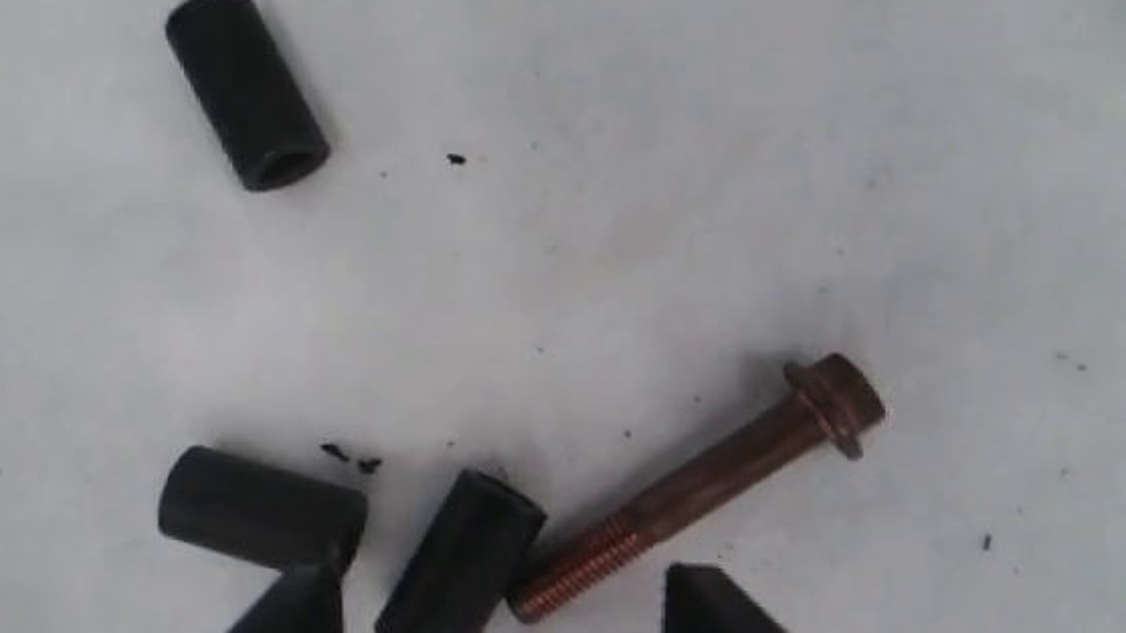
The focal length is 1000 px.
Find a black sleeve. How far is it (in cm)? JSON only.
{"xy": [455, 571], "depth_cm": 16.9}
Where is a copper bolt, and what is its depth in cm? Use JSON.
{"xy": [704, 488], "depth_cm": 17.1}
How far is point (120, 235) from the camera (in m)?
0.184
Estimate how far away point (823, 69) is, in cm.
17.6
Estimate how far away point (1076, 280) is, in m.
0.172
